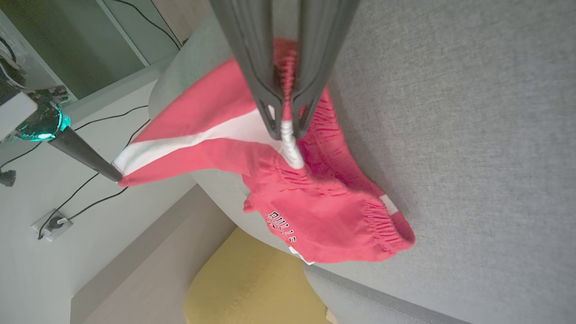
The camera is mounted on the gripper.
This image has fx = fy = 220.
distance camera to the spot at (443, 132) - 14 cm
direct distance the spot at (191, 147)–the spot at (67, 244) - 97 cm
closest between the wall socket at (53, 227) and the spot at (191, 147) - the spot at (191, 147)
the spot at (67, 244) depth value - 77 cm
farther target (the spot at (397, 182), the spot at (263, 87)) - the spot at (397, 182)
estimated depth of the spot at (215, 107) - 17 cm
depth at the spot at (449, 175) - 15 cm
